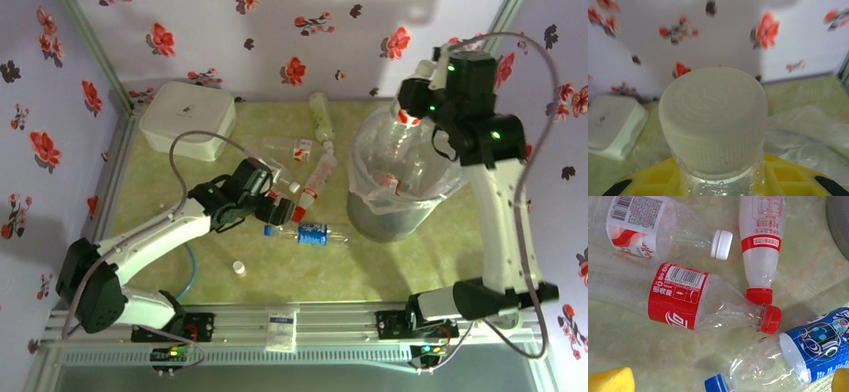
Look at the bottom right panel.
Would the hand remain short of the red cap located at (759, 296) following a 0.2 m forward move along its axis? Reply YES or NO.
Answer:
NO.
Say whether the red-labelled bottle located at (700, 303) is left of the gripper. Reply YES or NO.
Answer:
YES.
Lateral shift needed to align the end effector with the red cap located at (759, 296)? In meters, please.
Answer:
About 0.029 m right, I think.
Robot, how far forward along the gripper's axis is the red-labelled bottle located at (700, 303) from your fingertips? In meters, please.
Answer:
Estimated 0.091 m.
